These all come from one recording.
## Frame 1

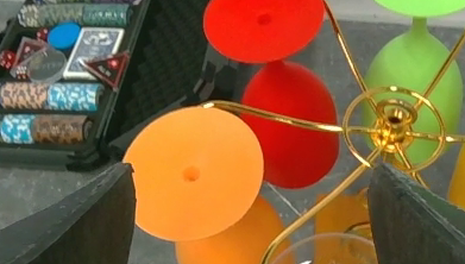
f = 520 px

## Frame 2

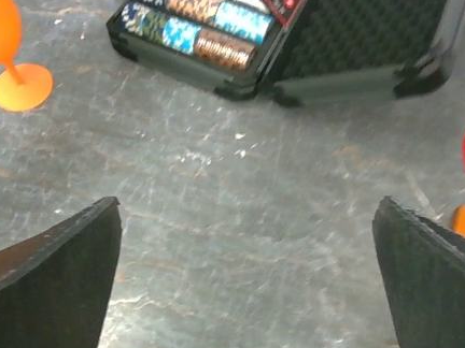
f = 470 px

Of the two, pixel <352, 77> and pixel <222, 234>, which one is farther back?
Pixel <222, 234>
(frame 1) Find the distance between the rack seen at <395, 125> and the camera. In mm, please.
~276 millimeters
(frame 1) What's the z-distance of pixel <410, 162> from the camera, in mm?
~287 millimeters
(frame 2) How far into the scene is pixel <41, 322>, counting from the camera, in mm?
~96 millimeters
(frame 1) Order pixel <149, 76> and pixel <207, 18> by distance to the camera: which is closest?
Pixel <207, 18>
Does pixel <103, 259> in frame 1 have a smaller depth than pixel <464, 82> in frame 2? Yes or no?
Yes
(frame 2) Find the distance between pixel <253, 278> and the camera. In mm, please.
~502 millimeters
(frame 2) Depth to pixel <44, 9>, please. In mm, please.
~665 millimeters
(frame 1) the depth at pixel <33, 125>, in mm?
~662 millimeters
